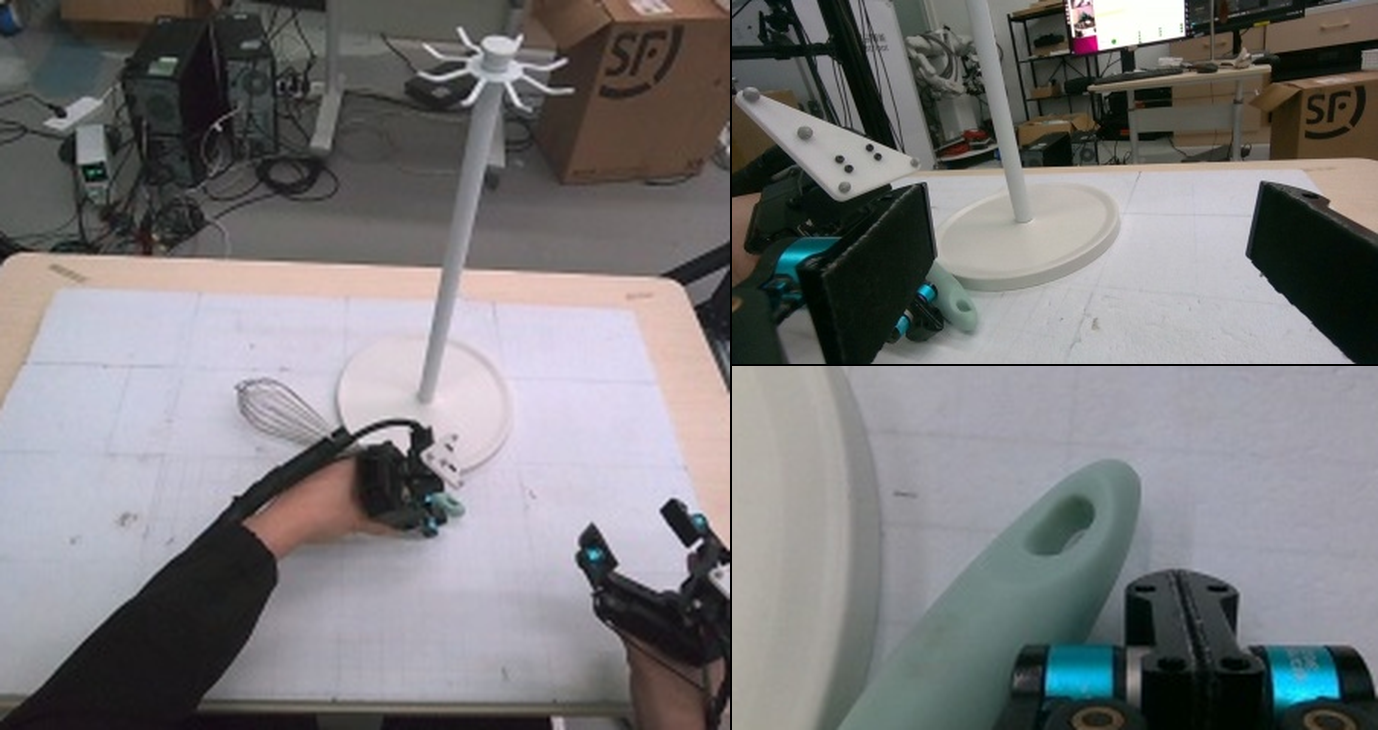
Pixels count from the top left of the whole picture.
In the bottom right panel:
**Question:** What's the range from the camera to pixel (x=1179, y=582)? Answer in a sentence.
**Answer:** Relative to the camera, pixel (x=1179, y=582) sits at a depth of 94 millimetres.

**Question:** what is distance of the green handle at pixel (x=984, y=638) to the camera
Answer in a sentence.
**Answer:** Relative to the camera, the green handle at pixel (x=984, y=638) sits at a depth of 85 millimetres.

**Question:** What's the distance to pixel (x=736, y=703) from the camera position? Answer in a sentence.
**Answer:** The estimated depth of pixel (x=736, y=703) from the camera is 105 millimetres.

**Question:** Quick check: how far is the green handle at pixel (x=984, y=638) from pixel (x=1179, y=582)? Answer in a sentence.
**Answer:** The vector from the green handle at pixel (x=984, y=638) to pixel (x=1179, y=582) has a length of 31 millimetres.

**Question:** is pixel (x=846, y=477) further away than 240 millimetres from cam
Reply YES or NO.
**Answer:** NO

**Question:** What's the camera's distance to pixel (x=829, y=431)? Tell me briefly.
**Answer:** From the lens, pixel (x=829, y=431) is about 120 millimetres away.

